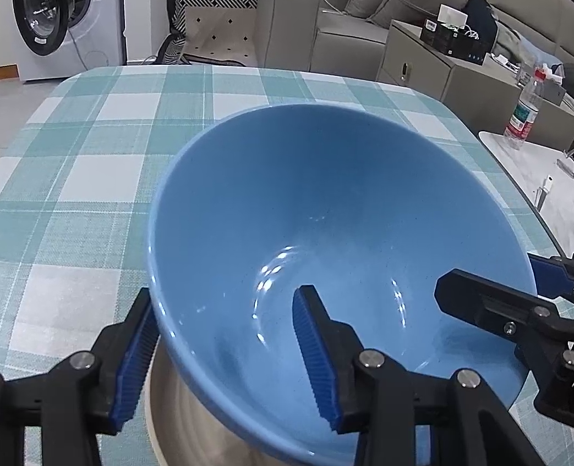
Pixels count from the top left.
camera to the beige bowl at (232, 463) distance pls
0.149 m
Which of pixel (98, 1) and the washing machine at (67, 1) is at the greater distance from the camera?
pixel (98, 1)
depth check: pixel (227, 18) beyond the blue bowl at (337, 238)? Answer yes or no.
yes
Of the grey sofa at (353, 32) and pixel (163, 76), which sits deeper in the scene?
the grey sofa at (353, 32)
